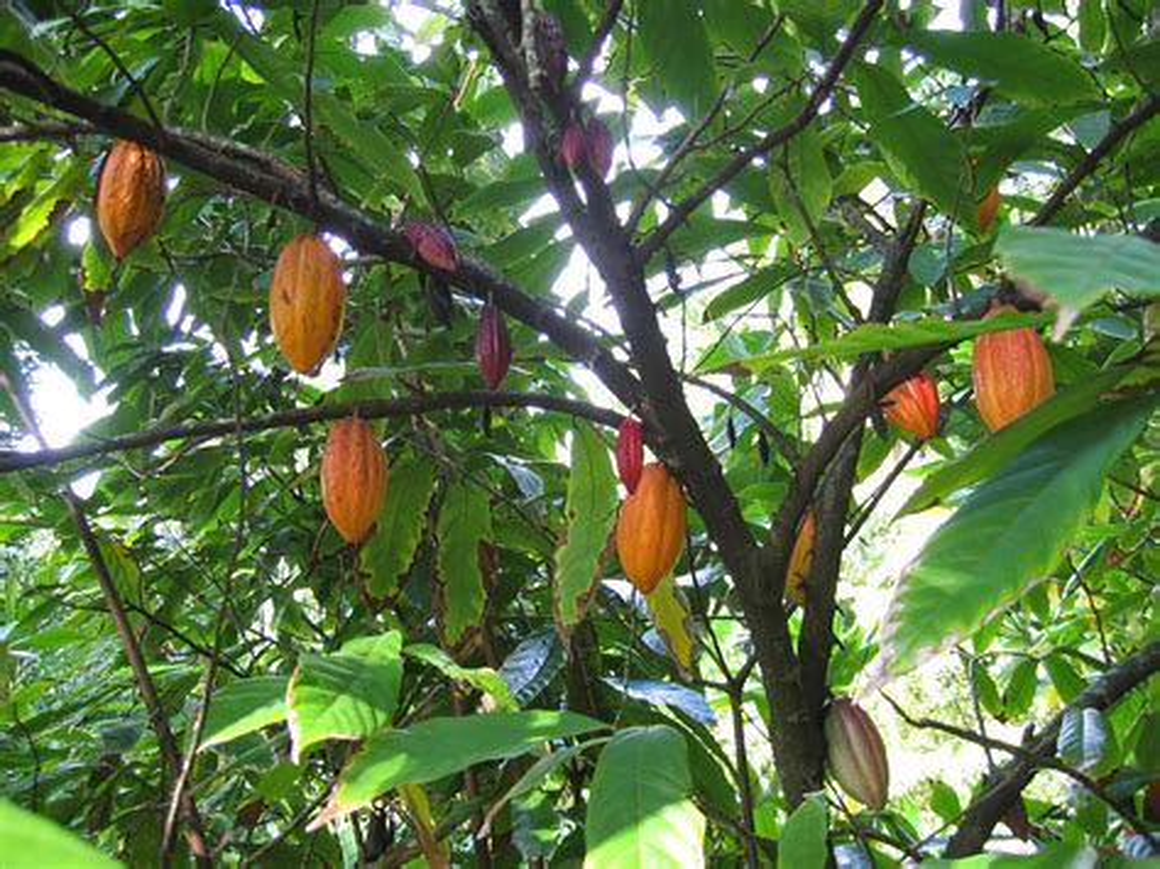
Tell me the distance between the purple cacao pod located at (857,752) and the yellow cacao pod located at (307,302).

0.87 metres.

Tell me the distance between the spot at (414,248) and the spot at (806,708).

0.74 metres.

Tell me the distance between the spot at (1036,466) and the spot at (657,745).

0.45 metres.

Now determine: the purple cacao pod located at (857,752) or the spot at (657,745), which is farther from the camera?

The purple cacao pod located at (857,752).

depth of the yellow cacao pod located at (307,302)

2.18 metres.

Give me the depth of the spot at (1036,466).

1.45 metres.

